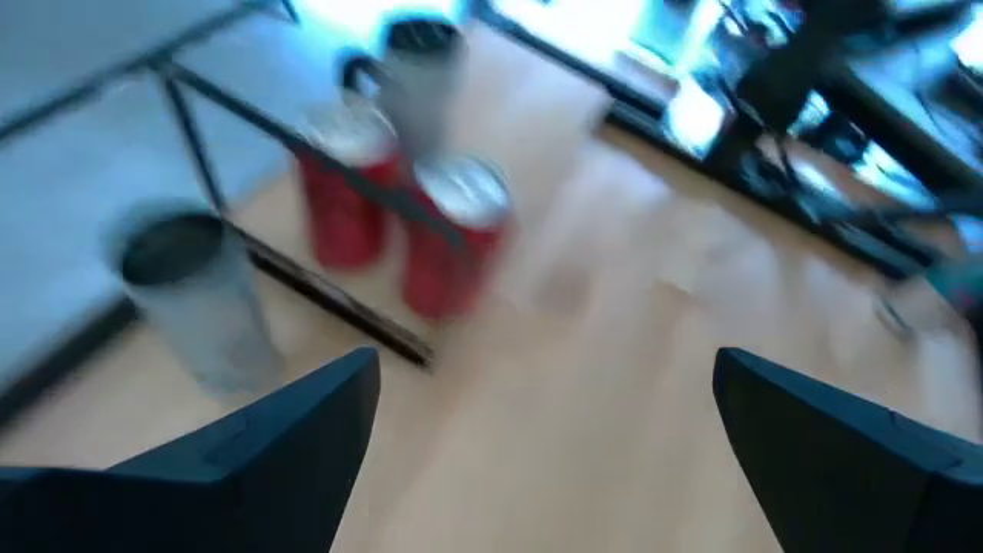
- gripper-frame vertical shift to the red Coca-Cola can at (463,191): 6mm up.
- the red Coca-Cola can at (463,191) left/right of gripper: Left.
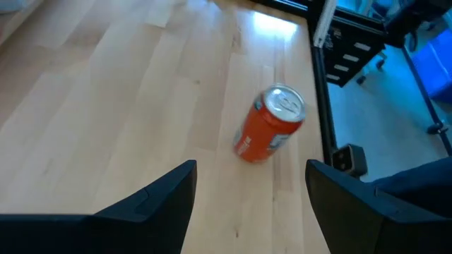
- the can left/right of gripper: Right.
